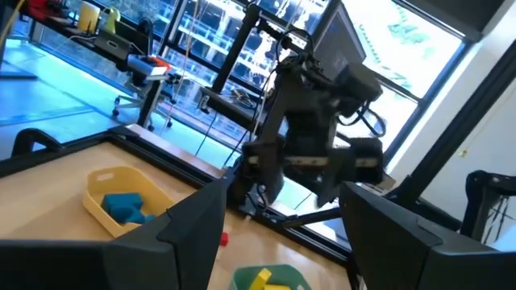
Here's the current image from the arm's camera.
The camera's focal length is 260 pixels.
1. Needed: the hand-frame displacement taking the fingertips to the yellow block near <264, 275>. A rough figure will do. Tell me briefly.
1 cm to the left, 27 cm down and 22 cm forward.
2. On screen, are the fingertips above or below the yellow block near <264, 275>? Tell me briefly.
The fingertips appear above the yellow block near <264, 275> in the picture.
